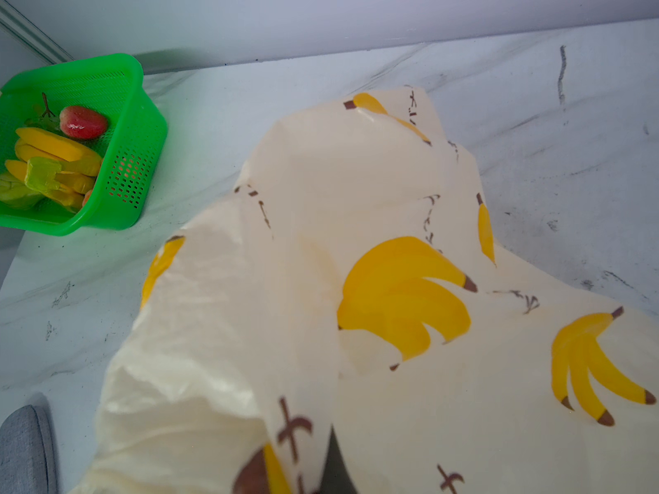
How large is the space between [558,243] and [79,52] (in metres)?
0.84

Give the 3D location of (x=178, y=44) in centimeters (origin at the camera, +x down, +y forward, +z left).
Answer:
(-33.5, 45.1, 26.7)

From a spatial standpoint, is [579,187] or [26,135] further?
[26,135]

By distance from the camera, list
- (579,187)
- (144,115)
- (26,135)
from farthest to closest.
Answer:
1. (26,135)
2. (144,115)
3. (579,187)

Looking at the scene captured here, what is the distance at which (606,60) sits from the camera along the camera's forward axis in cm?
31.9

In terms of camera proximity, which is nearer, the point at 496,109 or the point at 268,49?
the point at 496,109

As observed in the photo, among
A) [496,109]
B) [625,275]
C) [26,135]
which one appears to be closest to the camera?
[625,275]

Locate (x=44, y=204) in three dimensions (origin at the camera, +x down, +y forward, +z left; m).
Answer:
(-0.074, 0.459, 0.534)

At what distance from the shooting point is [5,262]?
1.529ft

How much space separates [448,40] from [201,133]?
14.67 inches

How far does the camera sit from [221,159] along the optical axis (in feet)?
1.32

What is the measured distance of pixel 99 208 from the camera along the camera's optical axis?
1.103 ft

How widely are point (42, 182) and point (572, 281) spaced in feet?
2.05

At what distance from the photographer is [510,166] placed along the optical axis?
31.3cm

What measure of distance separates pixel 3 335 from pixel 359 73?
0.71m

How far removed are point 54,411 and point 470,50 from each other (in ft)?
2.36

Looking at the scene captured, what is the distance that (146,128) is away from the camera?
387mm

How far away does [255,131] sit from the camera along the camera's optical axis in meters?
0.40

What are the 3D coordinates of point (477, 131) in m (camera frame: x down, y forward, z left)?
(-0.122, 0.329, -0.163)

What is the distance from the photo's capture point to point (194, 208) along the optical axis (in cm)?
39.2

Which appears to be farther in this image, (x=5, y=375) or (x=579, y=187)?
(x=5, y=375)

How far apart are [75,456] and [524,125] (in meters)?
0.66

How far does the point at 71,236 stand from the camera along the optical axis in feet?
1.44
